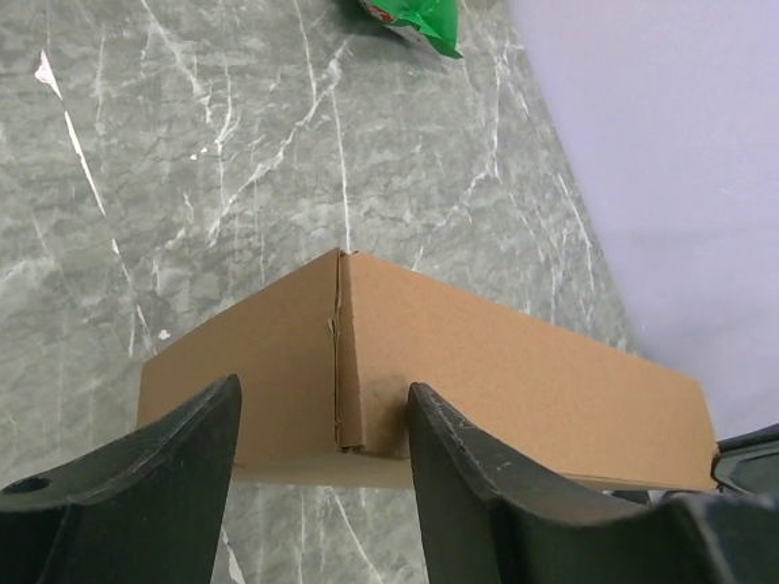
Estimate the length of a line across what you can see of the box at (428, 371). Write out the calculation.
True size ≈ 29.5 cm
Endpoints: (151, 360), (697, 383)
Size in pixels = √((697 − 151)² + (383 − 360)²) = 546 px
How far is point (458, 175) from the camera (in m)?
0.525
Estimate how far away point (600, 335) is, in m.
0.630
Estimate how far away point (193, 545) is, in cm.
10.7
